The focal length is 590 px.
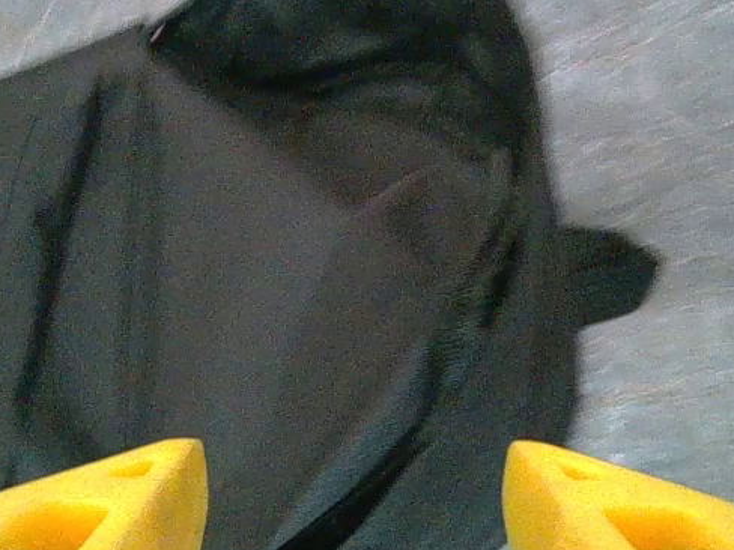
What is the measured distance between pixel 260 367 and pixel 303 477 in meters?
0.044

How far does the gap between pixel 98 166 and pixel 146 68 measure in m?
0.056

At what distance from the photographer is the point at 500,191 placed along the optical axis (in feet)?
0.622

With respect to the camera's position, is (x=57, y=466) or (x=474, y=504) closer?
(x=474, y=504)

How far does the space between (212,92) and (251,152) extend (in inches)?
2.38

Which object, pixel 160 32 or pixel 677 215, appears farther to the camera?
pixel 160 32

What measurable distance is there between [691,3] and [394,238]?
232 millimetres

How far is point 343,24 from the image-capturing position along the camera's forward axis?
302 millimetres

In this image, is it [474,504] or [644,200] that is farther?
[644,200]

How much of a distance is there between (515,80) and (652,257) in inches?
4.09

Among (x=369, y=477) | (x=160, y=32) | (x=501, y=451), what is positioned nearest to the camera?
(x=369, y=477)

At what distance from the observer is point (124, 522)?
66mm

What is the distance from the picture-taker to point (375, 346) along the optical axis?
184 millimetres

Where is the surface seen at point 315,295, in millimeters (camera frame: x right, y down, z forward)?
(-17, 7, 197)

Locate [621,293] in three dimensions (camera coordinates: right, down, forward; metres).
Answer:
(0.118, 0.009, 0.273)

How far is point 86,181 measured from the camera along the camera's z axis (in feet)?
0.837

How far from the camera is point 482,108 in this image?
305 millimetres

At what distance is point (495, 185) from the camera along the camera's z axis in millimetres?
194

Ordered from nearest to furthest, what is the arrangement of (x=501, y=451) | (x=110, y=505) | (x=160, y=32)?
(x=110, y=505) → (x=501, y=451) → (x=160, y=32)

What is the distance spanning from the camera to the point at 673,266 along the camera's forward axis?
27.0 centimetres

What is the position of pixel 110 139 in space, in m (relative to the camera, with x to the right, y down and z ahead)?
(-0.115, -0.061, 0.259)

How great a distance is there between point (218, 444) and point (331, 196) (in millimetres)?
92

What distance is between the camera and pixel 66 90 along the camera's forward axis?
11.44 inches
